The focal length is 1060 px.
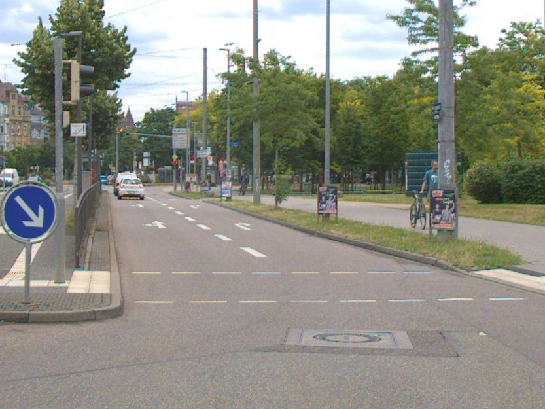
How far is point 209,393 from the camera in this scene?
25.4 feet

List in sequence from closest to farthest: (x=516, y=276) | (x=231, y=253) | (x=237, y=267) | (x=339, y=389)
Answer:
(x=339, y=389)
(x=516, y=276)
(x=237, y=267)
(x=231, y=253)

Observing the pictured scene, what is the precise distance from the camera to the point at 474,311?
502 inches

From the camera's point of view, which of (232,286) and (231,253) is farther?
(231,253)

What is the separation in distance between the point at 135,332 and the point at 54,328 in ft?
4.20

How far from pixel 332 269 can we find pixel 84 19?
42.5 feet

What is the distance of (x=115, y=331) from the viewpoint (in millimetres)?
10805

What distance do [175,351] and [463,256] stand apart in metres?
11.1

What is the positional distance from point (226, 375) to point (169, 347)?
1.36 m

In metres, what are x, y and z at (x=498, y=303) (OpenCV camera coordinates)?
(2.90, 1.20, 13.64)

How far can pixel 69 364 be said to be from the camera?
872cm

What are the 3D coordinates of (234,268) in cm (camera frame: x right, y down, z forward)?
(-65, 105, 1821)

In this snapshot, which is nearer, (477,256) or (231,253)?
(477,256)

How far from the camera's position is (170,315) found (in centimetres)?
1211

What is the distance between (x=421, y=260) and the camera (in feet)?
68.3

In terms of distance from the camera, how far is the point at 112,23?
28.5m

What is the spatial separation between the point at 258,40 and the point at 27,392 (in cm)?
4828

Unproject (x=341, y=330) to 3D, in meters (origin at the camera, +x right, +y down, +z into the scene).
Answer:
(0.73, 1.27, 11.20)

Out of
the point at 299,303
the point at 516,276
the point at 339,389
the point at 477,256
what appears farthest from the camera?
the point at 477,256

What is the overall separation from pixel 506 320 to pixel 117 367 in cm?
508

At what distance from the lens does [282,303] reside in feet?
44.1

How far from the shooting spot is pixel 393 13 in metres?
43.8

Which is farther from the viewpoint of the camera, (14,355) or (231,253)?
(231,253)
